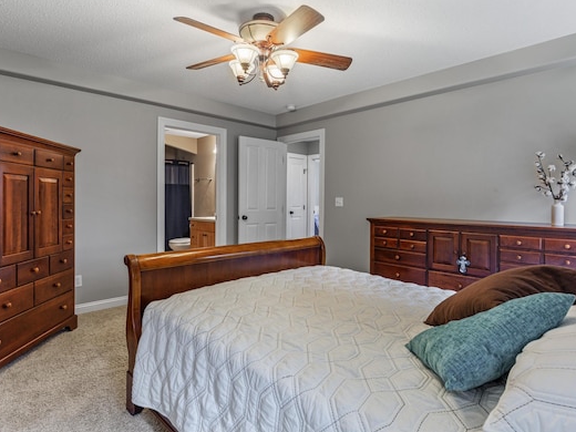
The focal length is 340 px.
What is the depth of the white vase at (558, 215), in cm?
255.5
